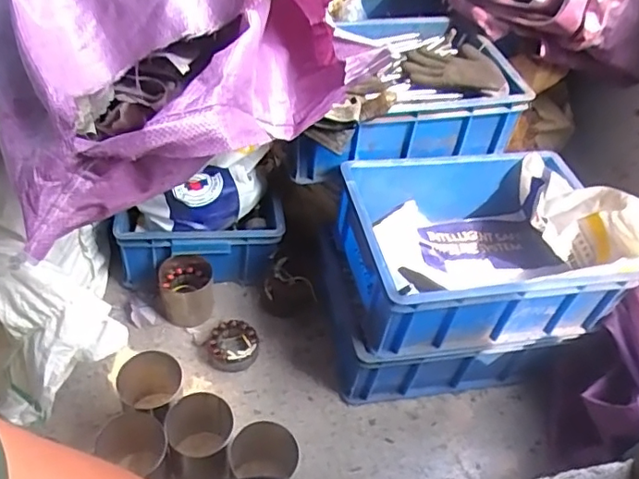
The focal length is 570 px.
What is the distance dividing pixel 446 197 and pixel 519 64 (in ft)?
1.110

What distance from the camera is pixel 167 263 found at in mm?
990

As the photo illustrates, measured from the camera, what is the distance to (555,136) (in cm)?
124.5

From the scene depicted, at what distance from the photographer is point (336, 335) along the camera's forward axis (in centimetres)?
96.0

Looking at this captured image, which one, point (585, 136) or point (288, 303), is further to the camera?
point (585, 136)

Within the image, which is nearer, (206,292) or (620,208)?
(620,208)

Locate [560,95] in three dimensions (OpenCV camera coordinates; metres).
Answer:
(0.511, -0.305, 1.225)

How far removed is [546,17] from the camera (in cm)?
95.7

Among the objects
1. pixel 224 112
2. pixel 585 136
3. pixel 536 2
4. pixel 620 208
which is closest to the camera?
pixel 224 112

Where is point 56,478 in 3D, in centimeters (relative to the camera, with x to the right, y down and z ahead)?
(-12.6, 11.5, 26.5)

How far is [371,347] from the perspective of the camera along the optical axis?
83.2 cm

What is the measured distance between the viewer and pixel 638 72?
117.7cm

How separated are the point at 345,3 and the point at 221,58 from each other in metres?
0.927

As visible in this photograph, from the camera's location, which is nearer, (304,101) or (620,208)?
(304,101)

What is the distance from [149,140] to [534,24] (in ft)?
2.530

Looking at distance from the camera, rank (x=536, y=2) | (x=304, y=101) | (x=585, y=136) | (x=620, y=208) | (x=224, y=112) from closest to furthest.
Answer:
(x=224, y=112) < (x=304, y=101) < (x=620, y=208) < (x=536, y=2) < (x=585, y=136)

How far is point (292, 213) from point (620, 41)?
2.148 feet

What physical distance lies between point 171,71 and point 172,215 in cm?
38.7

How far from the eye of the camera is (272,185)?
1022 millimetres

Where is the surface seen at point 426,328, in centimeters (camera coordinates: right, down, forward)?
(15.1, 12.6, 80.5)

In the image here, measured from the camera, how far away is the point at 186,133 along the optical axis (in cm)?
45.6

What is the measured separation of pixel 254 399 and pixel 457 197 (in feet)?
1.632

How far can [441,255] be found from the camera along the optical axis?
0.980 meters
